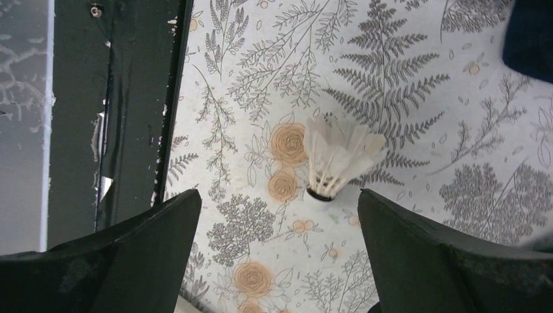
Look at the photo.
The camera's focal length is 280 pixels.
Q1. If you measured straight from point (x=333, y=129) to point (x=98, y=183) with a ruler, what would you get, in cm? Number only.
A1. 24.5

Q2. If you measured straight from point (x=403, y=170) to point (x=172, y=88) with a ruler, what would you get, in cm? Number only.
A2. 22.3

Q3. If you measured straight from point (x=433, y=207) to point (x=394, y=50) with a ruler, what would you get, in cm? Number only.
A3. 14.0

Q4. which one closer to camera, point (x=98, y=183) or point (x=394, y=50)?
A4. point (x=394, y=50)

